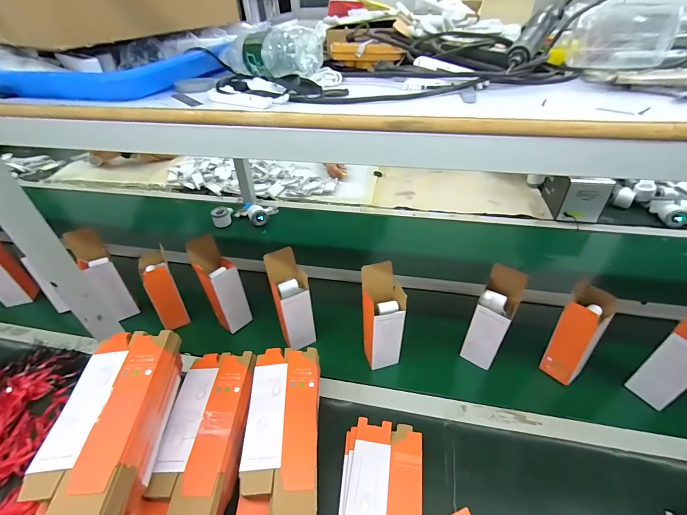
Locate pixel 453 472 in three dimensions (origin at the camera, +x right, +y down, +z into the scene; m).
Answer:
(0.194, 0.376, 0.587)

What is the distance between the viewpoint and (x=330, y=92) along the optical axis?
0.458 metres

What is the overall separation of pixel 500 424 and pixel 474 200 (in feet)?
2.972

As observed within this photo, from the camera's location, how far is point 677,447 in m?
0.598

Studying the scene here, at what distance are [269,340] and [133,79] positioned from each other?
64.3cm

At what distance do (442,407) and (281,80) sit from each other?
24.97 inches

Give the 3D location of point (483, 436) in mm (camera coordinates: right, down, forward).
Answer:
(262, 334, 625)

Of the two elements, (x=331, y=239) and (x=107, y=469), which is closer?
(x=107, y=469)

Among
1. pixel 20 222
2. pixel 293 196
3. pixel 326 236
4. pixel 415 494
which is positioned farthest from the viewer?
pixel 326 236

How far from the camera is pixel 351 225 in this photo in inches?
67.43

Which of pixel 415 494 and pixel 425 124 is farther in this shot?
pixel 415 494

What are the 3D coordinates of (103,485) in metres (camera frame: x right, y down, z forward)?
(-0.295, 0.280, 0.410)

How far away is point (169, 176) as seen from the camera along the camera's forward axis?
4.941 feet

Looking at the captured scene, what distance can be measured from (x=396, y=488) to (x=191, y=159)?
5.352ft

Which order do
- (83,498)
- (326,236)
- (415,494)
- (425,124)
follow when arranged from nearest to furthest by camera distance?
(425,124), (83,498), (415,494), (326,236)

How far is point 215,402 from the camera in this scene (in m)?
0.585

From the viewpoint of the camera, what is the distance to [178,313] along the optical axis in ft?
2.688

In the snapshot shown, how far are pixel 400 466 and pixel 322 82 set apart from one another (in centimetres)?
62.8

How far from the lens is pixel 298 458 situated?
1.684 ft

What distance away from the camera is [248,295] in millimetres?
818

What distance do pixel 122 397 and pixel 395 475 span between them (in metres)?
0.442

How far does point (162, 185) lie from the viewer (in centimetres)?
148.5
